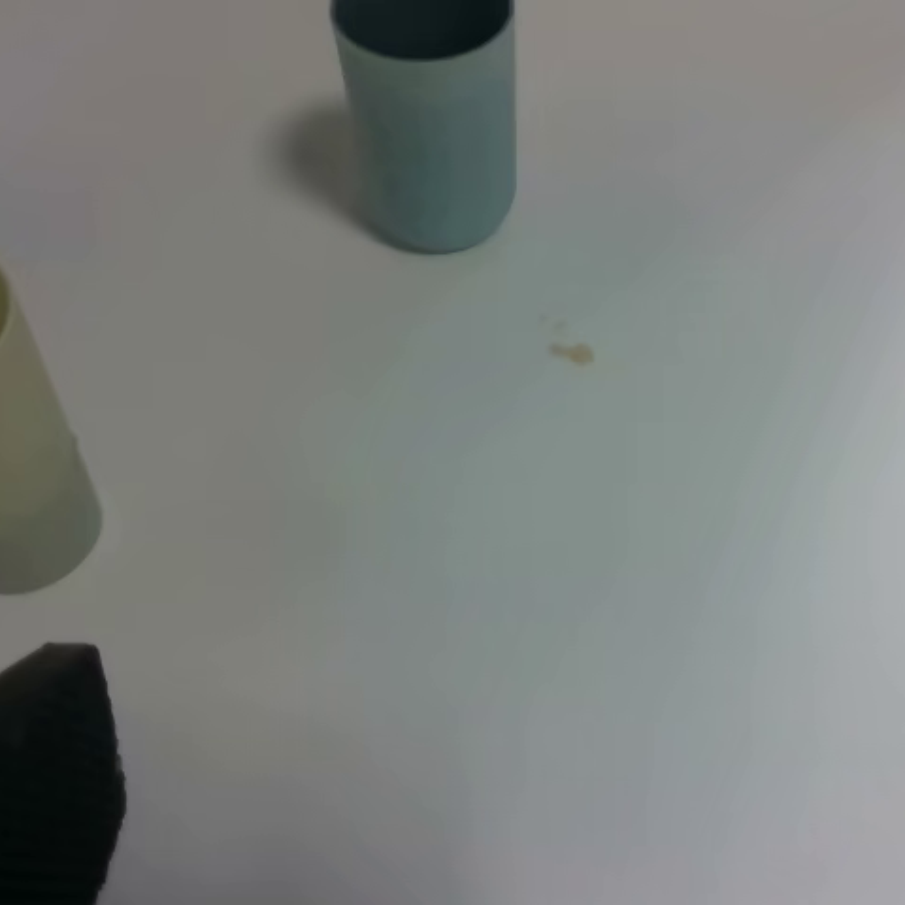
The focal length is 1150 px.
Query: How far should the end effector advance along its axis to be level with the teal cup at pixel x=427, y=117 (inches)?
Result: 13.7 in
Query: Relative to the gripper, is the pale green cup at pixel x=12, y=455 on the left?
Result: Yes
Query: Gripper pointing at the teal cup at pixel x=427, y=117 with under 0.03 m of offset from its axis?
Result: No
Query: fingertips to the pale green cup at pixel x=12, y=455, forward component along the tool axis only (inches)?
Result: 8.7 in
